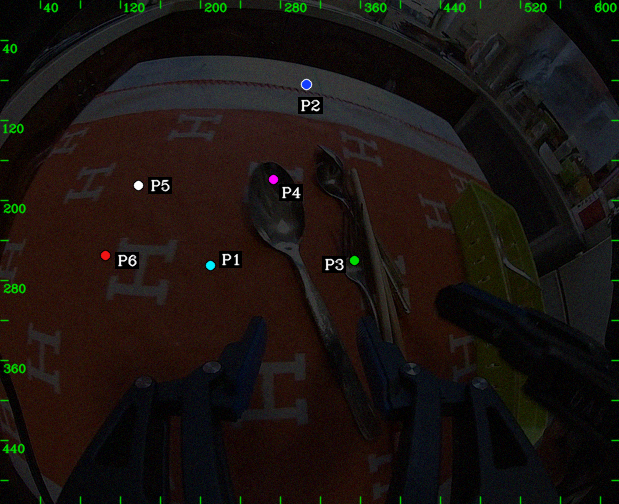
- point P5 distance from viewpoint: 0.147 m
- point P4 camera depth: 0.157 m
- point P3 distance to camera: 0.171 m
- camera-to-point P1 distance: 0.143 m
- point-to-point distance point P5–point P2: 0.274 m
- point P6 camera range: 0.121 m
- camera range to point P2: 0.278 m
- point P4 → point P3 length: 0.082 m
